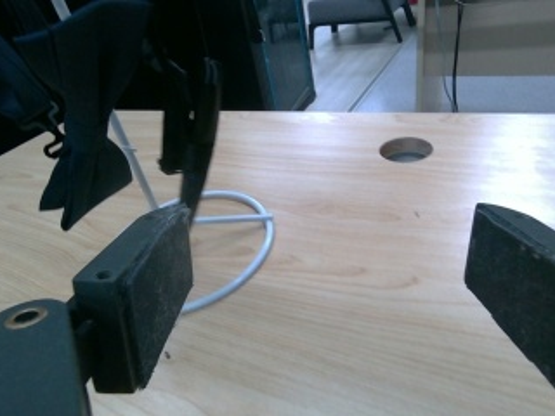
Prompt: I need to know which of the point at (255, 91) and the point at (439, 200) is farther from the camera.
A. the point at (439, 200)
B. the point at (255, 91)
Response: B.

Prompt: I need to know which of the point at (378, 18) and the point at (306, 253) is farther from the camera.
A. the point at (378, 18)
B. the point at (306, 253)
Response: A.

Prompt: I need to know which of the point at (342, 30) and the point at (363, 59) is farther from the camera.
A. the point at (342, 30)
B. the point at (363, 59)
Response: A.

